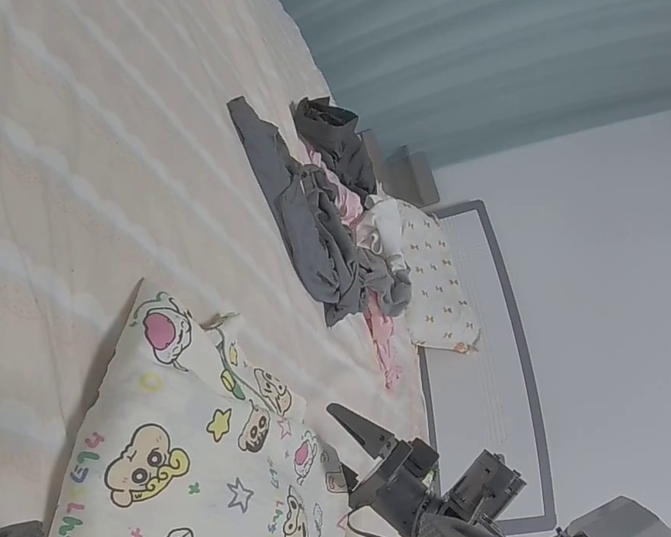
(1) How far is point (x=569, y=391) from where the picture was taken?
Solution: Roughly 4.8 feet
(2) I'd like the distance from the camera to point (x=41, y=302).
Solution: Roughly 0.6 feet
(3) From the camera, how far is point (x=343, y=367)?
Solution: Roughly 2.1 feet
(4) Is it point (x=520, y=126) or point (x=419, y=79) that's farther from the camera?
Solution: Point (x=520, y=126)
